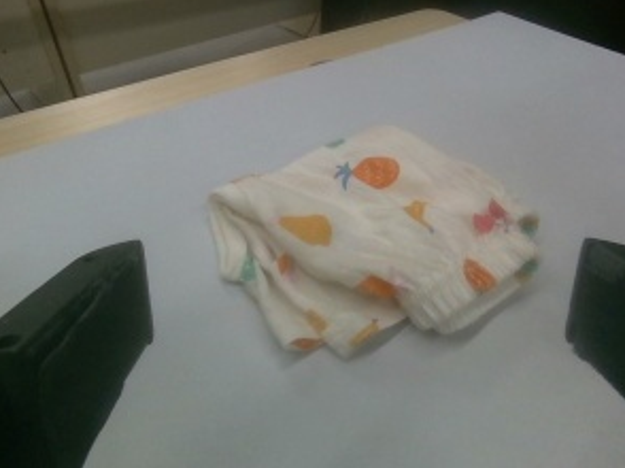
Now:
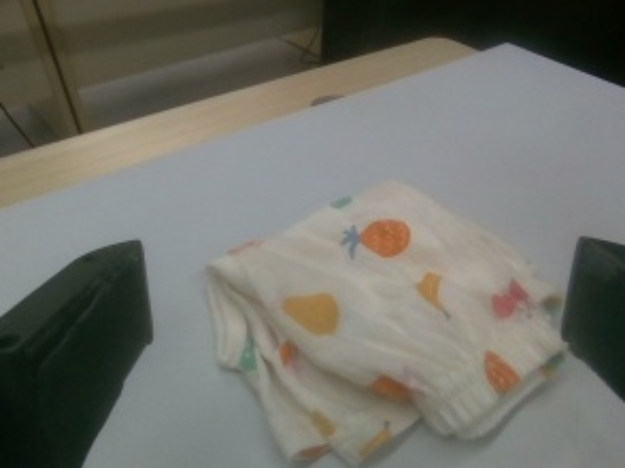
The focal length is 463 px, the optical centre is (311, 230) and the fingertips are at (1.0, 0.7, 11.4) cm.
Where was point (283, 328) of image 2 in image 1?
[280, 241]
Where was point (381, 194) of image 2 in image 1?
[373, 135]
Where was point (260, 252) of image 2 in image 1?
[259, 181]
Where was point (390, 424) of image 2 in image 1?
[377, 320]
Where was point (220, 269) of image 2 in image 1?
[222, 195]
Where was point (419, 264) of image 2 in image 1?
[407, 193]
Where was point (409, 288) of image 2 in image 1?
[397, 209]
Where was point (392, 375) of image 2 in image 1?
[379, 274]
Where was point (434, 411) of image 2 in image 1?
[417, 306]
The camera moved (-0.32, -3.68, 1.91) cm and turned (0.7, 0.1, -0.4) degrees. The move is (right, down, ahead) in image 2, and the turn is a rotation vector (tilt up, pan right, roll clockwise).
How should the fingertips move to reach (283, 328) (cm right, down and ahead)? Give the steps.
In image 1: (280, 241)
Lens distortion: small
Without the rotation = (280, 241) rotated by (-0.7, -0.1, 0.4) degrees = (279, 246)
Disparity in y = 246 - 328 = -82 px
Pixels from centre = 246 - 230 = 16 px
Depth = (focal length × move down - pixels from centre × move ahead) / disparity = (463 × (-3.68) - 16 × 1.91) / (-82) = (-1703.84 - 30.56) / (-82) = -1734.4 / (-82) = 21.2 cm
Right of the camera = (x - centre x) × depth / focal length = (283 - 311) × 21.2 / 463 = -1.3 cm
Down from the camera = (y - centre y) × depth / focal length = (328 - 230) × 21.2 / 463 = 4.5 cm
From the fingertips = (right, down, depth) - fingertips = (-1.3, 4.5, 21.2) - (1.0, 0.7, 11.4) = (-2.3, 3.8, 9.8) cm
Would the fingertips close on that exact spot? no
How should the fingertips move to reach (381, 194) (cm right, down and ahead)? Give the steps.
In image 1: (373, 135)
Lens distortion: small
Without the rotation = (373, 135) rotated by (-0.7, -0.1, 0.4) degrees = (373, 141)
Disparity in y = 141 - 194 = -53 px
Pixels from centre = 141 - 230 = -89 px
Depth = (focal length × move down - pixels from centre × move ahead) / disparity = (463 × (-3.68) - (-89) × 1.91) / (-53) = (-1703.84 - (-169.99)) / (-53) = -1533.85 / (-53) = 28.9 cm
Right of the camera = (x - centre x) × depth / focal length = (381 - 311) × 28.9 / 463 = 4.4 cm
Down from the camera = (y - centre y) × depth / focal length = (194 - 230) × 28.9 / 463 = -2.2 cm
From the fingertips = (right, down, depth) - fingertips = (4.4, -2.2, 28.9) - (1.0, 0.7, 11.4) = (3.4, -2.9, 17.5) cm
Would the fingertips close on that exact spot? no
